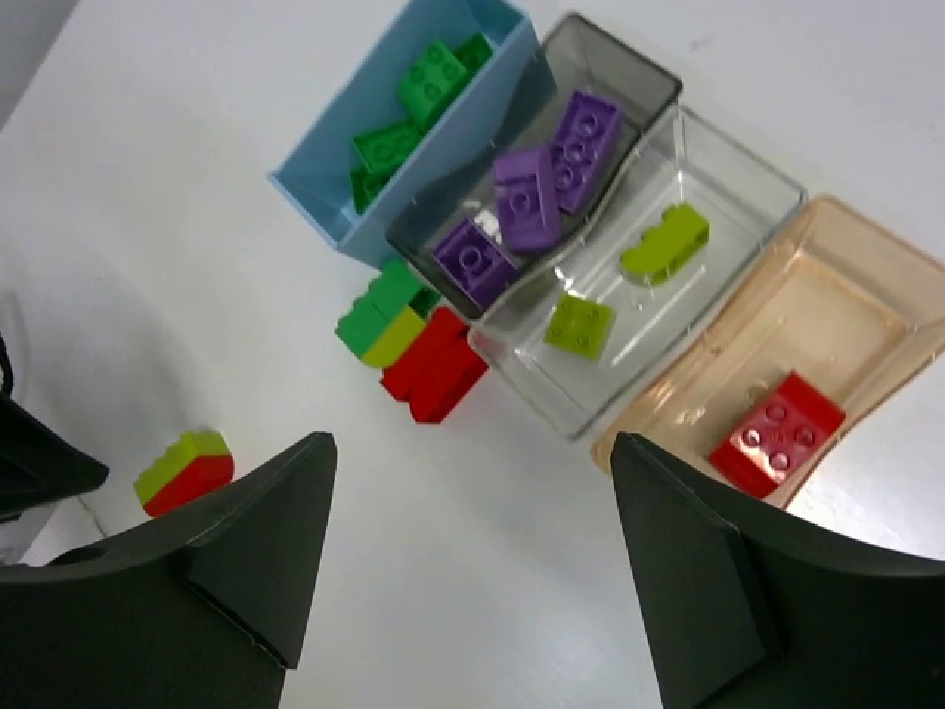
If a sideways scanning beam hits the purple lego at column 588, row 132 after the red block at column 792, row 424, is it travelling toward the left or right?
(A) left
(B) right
A
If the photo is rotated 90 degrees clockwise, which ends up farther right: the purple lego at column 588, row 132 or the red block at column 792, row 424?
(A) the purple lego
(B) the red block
A
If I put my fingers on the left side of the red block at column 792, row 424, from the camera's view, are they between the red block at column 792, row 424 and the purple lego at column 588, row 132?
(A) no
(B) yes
B
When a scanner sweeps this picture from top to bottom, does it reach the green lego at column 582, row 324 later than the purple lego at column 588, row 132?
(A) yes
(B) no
A
